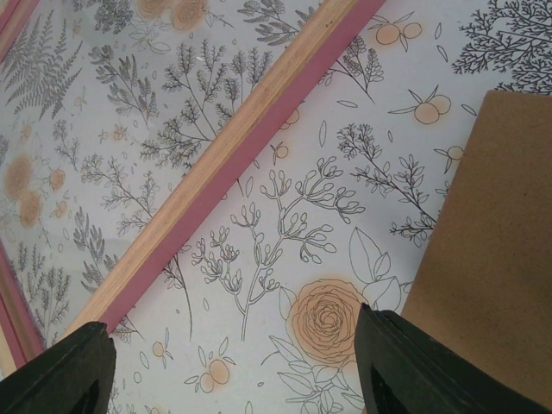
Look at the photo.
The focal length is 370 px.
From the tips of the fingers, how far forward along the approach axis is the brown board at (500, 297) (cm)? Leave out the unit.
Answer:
4.2
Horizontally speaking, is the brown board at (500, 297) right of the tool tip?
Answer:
Yes.
